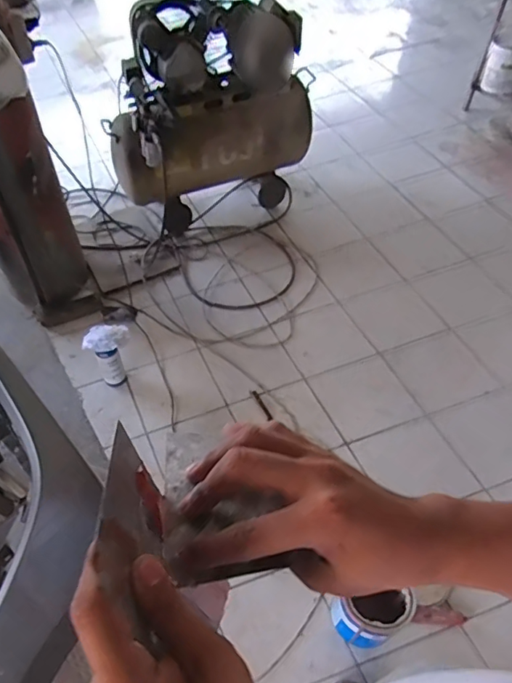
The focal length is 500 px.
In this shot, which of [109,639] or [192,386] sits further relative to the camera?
[192,386]

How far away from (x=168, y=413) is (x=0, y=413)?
111.2cm

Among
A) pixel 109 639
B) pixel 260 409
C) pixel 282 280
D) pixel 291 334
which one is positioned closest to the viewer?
pixel 109 639

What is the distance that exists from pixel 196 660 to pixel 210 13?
8.438ft

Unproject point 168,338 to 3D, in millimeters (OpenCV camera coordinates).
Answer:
(-377, -1, 2159)

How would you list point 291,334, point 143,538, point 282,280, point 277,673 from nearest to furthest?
point 143,538 < point 277,673 < point 291,334 < point 282,280

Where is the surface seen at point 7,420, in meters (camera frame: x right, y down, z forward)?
(-0.399, 0.125, 0.755)

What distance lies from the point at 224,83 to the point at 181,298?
960 mm

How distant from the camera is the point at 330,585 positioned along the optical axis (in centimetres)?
27.8

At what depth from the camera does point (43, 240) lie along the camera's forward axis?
2061 mm

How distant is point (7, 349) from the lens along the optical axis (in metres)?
2.164

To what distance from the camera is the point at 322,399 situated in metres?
1.901

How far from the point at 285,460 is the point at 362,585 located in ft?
0.273

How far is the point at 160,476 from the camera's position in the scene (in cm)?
168.0

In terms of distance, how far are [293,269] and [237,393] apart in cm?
79.9

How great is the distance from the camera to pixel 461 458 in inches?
70.16

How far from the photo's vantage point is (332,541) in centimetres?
26.1

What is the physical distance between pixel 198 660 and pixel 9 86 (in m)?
1.843

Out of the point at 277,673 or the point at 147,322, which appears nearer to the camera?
the point at 277,673

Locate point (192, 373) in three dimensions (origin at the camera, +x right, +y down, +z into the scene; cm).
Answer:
(-26.0, 13.4, 201.2)

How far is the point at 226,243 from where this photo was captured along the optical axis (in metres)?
2.686

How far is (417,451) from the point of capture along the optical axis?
5.895ft
